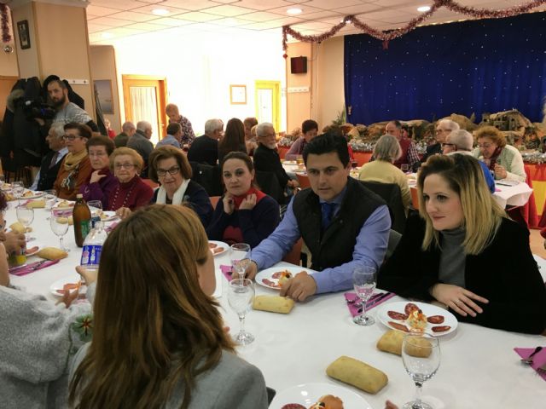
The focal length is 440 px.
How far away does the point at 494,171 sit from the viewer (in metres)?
4.63

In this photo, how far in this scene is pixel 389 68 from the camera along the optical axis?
10203 mm

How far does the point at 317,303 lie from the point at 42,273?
53.4 inches

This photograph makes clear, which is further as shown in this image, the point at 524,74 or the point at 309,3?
the point at 524,74

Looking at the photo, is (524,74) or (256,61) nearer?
(524,74)

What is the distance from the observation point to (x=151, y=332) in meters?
0.83

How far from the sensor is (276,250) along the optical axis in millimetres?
2268

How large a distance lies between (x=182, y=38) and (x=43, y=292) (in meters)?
9.66

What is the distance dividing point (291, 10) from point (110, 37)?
4.47 m

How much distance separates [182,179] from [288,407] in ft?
7.55

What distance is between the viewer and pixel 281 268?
6.98ft

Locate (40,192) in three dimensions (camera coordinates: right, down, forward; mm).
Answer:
(-2299, -122, 4355)

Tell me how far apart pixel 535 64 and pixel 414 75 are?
2377 millimetres

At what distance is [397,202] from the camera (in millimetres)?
3627

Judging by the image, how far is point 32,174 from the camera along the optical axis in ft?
21.7

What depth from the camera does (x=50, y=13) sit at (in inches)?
233

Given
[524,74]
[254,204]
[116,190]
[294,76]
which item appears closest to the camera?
[254,204]

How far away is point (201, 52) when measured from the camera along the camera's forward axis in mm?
11914

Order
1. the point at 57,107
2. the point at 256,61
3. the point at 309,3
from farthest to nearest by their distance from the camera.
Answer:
the point at 256,61, the point at 309,3, the point at 57,107

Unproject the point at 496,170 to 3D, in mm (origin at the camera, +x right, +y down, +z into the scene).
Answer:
(2332, -351, 4586)

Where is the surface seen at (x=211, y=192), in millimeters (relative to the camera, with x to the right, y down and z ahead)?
(-641, -119, 4566)

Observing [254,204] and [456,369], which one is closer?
[456,369]

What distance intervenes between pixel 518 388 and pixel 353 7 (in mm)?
7145
